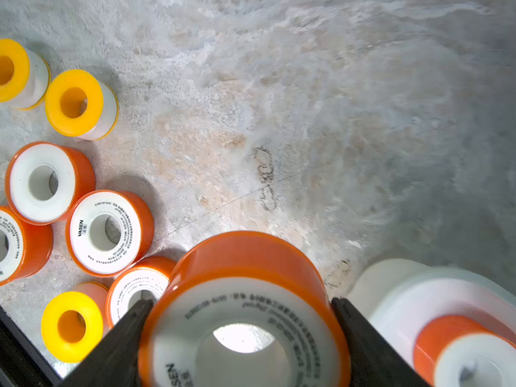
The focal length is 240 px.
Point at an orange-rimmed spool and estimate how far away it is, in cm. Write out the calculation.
Pixel: (245, 280)
Opposite edges: (151, 311), (332, 311)
Size in the image = 332 - 151 = 181 px
Physical size ~ 5.3 cm
Depth = focal length * physical size / size in the image = 240 * 5.3 / 181 = 7.0 cm
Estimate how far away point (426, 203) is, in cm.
20.9
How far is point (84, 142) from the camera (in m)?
0.240
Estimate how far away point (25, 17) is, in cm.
24.6
